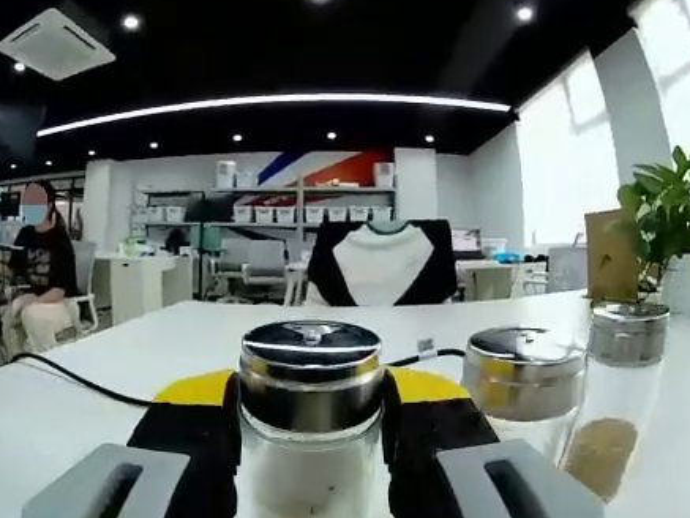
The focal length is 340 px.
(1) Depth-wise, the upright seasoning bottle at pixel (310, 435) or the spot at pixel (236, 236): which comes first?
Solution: The upright seasoning bottle at pixel (310, 435).
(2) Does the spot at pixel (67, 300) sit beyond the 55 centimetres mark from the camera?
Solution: Yes.
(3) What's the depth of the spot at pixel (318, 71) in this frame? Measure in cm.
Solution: Around 333.6 centimetres.
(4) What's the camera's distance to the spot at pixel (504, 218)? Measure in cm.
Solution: Around 427.4 centimetres.
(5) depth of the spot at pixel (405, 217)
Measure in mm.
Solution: Around 4944 millimetres.
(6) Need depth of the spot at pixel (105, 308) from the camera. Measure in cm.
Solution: Around 259.6 centimetres.
